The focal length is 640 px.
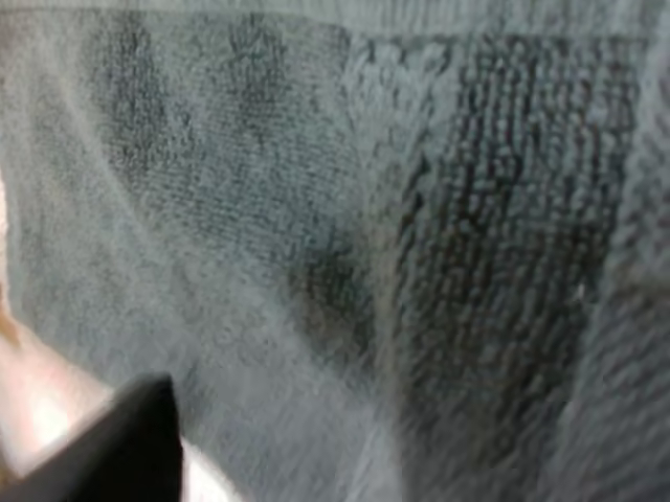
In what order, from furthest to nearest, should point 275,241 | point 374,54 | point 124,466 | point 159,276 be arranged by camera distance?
point 159,276
point 275,241
point 374,54
point 124,466

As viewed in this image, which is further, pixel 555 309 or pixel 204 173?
pixel 204 173

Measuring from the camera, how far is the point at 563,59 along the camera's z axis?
8.5cm

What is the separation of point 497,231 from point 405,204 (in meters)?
0.01

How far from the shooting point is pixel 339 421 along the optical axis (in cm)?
14.2

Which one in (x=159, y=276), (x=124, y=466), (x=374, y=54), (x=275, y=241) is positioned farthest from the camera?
(x=159, y=276)

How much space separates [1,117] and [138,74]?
3.88 inches

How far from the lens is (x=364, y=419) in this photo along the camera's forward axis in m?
0.13

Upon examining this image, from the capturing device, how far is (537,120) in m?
0.09

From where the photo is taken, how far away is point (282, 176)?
13.0cm

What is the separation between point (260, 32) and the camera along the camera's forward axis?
0.12 meters

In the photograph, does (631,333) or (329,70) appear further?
(329,70)

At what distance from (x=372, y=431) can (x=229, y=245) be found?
5.2 centimetres

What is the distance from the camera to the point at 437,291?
0.10 meters

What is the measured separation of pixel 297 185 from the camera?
0.13m

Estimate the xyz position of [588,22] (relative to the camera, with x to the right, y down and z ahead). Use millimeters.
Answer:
(31, -30, 82)

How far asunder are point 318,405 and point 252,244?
0.04 meters

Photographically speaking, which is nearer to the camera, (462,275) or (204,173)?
(462,275)

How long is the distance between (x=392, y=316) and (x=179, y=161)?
6.8 centimetres

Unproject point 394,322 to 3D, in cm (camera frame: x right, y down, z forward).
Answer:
(0.9, 1.1, 11.5)

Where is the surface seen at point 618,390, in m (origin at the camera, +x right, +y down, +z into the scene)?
(0.039, 0.018, 0.090)

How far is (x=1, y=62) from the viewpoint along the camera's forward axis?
0.679 ft

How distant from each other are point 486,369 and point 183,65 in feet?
0.30
